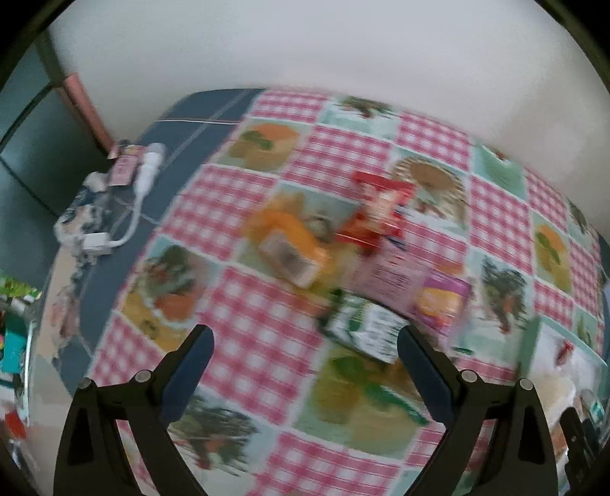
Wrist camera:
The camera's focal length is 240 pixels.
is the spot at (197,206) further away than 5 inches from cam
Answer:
yep
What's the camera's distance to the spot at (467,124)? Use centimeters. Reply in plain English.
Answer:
Seen from the camera, the spot at (467,124) lies at a depth of 28.5 centimeters.
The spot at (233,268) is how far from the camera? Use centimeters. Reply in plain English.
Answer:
The z-distance from the camera to the spot at (233,268) is 24.0 centimeters.
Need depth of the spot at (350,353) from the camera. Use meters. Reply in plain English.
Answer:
The spot at (350,353) appears at a camera distance of 0.195 meters.
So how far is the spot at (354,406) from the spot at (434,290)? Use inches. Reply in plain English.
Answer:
A straight line from the spot at (354,406) to the spot at (434,290) would be 4.7 inches long.
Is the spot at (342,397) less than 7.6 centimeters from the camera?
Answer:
nope
